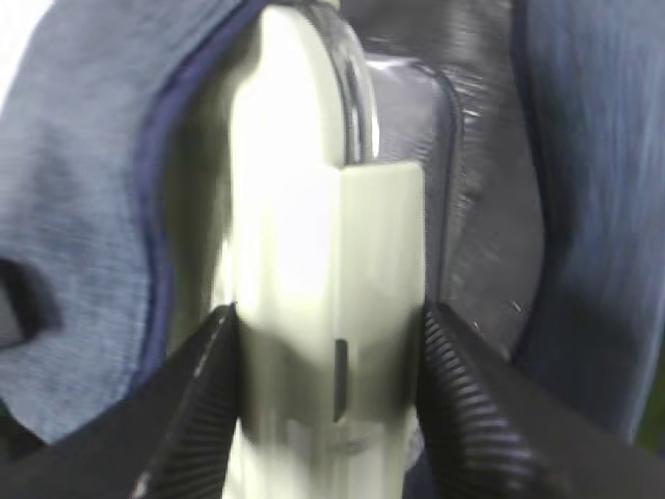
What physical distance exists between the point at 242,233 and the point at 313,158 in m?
0.023

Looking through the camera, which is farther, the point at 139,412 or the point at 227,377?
the point at 227,377

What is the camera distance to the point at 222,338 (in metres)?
0.097

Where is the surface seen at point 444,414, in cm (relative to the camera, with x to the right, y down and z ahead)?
(2.0, 3.4, 9.4)

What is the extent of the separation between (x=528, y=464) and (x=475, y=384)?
0.021m

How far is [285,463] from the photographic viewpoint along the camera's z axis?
11.0 centimetres

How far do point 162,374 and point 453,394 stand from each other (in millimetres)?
49

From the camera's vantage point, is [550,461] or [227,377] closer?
[550,461]

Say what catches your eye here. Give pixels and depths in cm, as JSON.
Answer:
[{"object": "lunch box", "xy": [313, 239], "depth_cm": 9.4}]

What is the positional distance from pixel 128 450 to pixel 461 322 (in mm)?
67

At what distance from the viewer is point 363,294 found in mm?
97

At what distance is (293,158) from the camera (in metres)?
0.093

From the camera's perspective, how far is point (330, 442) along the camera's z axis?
0.105m

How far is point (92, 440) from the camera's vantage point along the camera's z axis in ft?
0.222

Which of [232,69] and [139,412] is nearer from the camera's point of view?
[139,412]

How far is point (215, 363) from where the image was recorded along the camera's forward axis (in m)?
0.090

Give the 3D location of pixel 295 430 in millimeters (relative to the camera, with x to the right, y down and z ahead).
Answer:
(-8, 41, 106)

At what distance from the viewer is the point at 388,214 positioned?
0.315 feet
